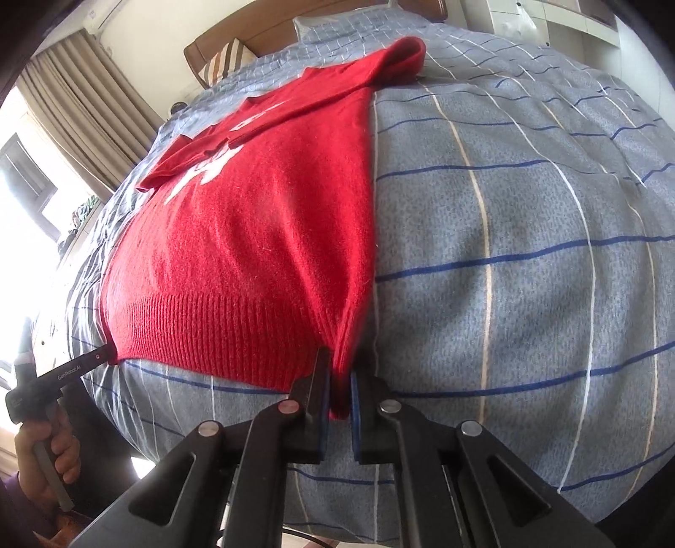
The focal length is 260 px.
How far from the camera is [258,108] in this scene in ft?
1.10

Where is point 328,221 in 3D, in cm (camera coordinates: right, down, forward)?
(-0.6, -3.1, 11.5)

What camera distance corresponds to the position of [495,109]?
4.96 inches

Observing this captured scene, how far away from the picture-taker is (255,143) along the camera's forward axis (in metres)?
0.19

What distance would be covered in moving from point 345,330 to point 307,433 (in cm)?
4.2

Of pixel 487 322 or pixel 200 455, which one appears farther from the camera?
pixel 487 322

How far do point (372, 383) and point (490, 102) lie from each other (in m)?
0.21

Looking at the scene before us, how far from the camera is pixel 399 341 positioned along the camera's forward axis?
0.317 feet

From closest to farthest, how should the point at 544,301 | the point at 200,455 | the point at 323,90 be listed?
the point at 200,455 < the point at 544,301 < the point at 323,90

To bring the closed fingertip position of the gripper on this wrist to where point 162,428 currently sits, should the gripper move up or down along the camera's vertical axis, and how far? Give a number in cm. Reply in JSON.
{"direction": "down", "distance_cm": 7.5}

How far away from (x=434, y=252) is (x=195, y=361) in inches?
5.31

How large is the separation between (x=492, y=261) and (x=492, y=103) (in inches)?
5.73

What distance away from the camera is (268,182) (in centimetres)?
14.0

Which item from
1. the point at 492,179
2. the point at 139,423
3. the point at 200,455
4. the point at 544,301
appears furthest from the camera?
the point at 139,423

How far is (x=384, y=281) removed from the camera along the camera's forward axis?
0.331 ft

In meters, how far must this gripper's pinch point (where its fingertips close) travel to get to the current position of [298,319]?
0.04

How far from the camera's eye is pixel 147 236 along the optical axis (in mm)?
203

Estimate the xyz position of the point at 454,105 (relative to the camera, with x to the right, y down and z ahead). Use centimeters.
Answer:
(8.1, -13.2, 13.8)

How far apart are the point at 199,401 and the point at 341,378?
0.10m

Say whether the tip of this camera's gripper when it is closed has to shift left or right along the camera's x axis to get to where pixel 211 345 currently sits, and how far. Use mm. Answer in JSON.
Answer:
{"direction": "left", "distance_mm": 69}

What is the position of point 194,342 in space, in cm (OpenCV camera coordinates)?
(-8.2, 2.9, 12.6)

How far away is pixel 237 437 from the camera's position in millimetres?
63

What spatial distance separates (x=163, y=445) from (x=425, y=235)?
0.789 ft

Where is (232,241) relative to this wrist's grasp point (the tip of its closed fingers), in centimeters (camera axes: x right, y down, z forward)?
(-6.0, -6.3, 0.1)

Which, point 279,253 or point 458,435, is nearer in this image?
point 458,435

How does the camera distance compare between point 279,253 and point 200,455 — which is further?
point 279,253

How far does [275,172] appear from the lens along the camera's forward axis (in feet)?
0.47
